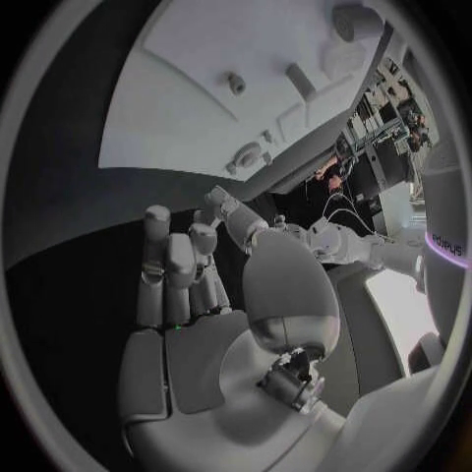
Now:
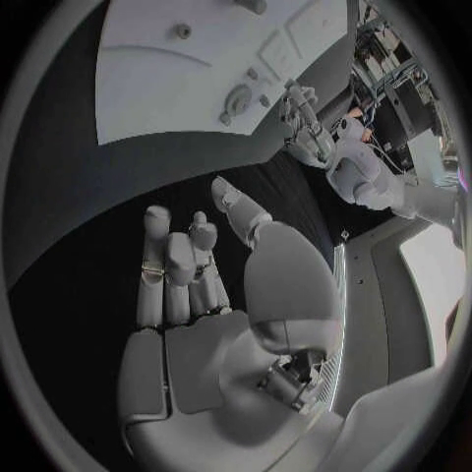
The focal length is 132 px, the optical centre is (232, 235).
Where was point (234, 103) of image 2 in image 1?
[244, 158]
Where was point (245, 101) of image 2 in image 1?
[254, 158]
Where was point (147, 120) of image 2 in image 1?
[164, 155]
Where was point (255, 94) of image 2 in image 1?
[262, 152]
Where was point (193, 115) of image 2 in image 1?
[206, 160]
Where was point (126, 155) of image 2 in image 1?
[129, 182]
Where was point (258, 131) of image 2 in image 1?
[252, 179]
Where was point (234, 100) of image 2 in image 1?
[244, 155]
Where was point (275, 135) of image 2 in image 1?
[264, 182]
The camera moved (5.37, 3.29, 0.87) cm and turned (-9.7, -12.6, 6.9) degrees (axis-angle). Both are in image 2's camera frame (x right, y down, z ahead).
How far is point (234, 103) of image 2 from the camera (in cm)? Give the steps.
In image 1: (244, 158)
Lens distortion: too large to triangulate
Depth ≈ 20.3 cm
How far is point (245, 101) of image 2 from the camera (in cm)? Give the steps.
In image 1: (254, 158)
Lens distortion: too large to triangulate
Depth ≈ 20.6 cm
